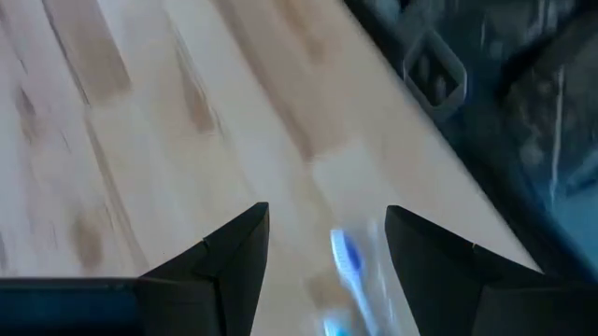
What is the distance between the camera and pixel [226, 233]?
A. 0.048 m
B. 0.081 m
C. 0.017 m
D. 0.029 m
B
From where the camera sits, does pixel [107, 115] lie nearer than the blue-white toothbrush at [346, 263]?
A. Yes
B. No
B
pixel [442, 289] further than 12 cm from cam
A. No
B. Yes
A
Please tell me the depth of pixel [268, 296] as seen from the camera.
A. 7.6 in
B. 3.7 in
A
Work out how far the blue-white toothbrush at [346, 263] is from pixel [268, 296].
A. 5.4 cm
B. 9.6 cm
A
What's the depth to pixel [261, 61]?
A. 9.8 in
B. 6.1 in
A
